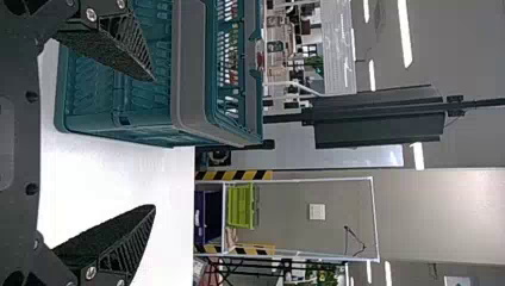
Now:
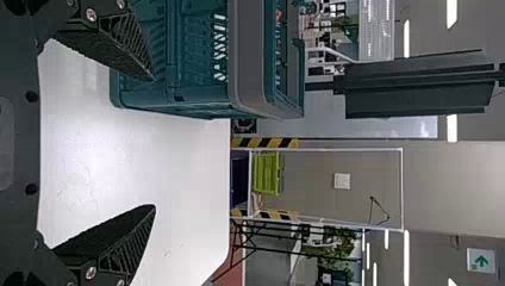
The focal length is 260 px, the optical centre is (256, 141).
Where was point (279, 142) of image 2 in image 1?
[253, 174]
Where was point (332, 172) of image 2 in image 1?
[307, 203]
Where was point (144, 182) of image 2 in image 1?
[90, 211]
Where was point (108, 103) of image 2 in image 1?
[53, 128]
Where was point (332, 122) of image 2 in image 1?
[304, 153]
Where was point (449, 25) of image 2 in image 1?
[406, 65]
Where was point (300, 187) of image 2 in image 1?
[276, 220]
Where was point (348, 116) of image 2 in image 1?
[318, 146]
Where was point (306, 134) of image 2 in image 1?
[280, 165]
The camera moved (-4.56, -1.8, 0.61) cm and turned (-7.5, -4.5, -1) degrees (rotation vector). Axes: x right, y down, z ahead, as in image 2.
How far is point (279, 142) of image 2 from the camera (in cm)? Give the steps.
Same point in image 1: (253, 174)
Lens distortion: small
Corrected for the turn = (253, 174) rotated by (7.5, 4.5, 1) degrees = (273, 140)
Shift in x = 273 - 279 = -6 px, too small to triangulate
Depth by eye: about 231.9 cm
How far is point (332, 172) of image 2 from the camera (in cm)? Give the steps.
Same point in image 1: (307, 203)
Lens distortion: small
Corrected for the turn = (307, 203) rotated by (7.5, 4.5, 1) degrees = (326, 170)
Shift in x = 326 - 332 = -6 px, too small to triangulate
Depth by eye: about 216.9 cm
